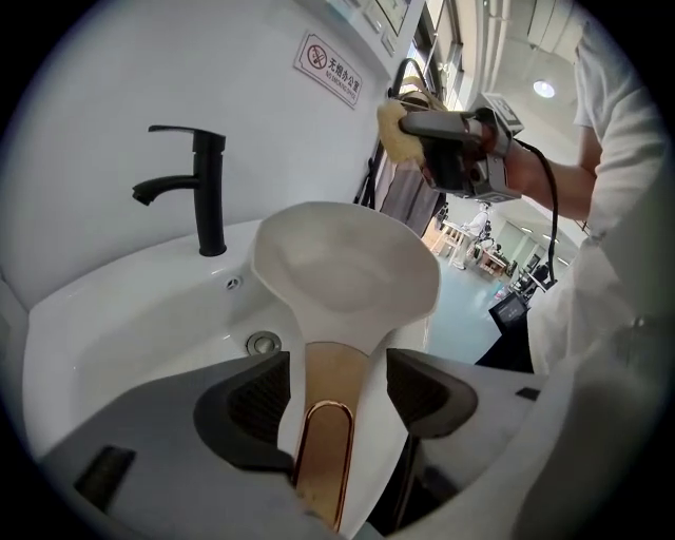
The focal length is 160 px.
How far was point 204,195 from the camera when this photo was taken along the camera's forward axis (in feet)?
0.539

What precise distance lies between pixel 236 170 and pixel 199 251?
6.89 inches

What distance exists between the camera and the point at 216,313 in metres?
0.219

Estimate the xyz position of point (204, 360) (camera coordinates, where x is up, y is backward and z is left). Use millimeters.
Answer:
(-146, -195, 222)

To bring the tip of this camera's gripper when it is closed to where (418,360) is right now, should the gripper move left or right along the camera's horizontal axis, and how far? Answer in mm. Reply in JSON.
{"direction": "right", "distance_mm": 31}

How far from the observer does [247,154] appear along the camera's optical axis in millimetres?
249

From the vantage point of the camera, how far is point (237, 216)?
1.000 feet

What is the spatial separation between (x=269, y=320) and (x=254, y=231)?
0.605 feet

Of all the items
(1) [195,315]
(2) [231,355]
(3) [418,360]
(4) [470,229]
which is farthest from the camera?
(4) [470,229]

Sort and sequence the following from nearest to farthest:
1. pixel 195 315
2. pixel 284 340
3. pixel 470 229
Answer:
1. pixel 195 315
2. pixel 284 340
3. pixel 470 229

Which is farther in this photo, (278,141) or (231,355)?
(278,141)

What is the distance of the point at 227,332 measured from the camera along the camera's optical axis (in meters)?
0.243

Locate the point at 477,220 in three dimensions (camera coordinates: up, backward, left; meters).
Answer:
(1.090, -2.655, -2.967)

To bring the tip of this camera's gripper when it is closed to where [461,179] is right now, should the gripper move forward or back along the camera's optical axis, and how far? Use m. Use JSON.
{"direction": "forward", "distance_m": 0.061}

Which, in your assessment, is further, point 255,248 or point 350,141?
point 350,141

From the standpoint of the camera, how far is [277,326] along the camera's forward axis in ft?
0.959

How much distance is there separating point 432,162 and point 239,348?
0.418m

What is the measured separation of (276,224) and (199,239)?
12.9 centimetres

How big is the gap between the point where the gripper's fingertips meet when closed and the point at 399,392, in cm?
4.8

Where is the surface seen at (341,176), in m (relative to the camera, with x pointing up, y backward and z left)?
(0.327, -0.494, -0.010)

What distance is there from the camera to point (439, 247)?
3.278 metres

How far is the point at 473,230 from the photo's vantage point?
276.2 centimetres

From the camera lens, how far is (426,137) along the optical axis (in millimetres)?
148

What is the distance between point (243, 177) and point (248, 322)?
29.4 cm

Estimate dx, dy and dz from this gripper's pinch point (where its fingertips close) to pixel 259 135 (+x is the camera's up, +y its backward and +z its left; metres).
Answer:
(0.331, -0.133, 0.167)

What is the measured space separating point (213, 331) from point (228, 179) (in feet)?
0.938

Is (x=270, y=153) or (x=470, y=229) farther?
(x=470, y=229)
